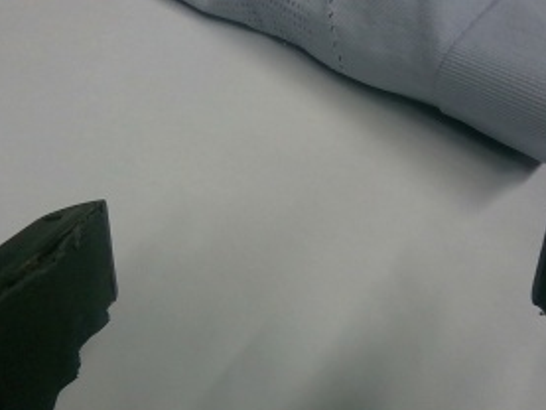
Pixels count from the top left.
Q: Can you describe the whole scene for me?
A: A pale grey-blue knit fabric item lies on a plain, light surface at the top right. Dark gripper fingers show at the left and right edges, and soft shadows fall across the otherwise empty surface.
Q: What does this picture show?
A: It shows a close view from a gripper of a light-coloured knit fabric item resting on a plain pale surface.
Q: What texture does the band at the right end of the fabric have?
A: It has a ribbed texture of fine parallel lines.
Q: Is point (239, 48) at less than 50 centimetres from the camera? Answer yes or no.
A: Yes.
Q: From the camera, how far is the folded blue garment at (416, 34)? A rough figure will do.
A: Roughly 19 centimetres from the viewpoint.
Q: Tell me how far into the scene point (79, 152) sits, measured from the camera. A rough figure will do.
A: 18 centimetres or so.
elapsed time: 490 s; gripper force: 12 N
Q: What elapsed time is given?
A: 490 s
